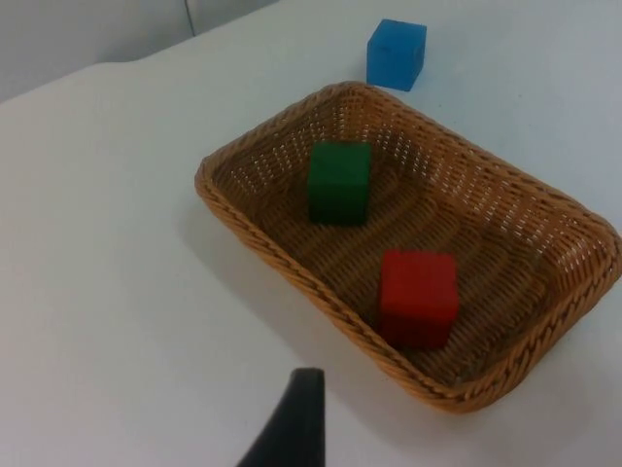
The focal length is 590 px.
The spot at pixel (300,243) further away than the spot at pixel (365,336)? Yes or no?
Yes.
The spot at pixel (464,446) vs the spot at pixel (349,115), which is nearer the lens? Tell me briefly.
The spot at pixel (464,446) is nearer.
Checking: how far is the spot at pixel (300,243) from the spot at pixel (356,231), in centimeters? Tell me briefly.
About 4.9 centimetres.
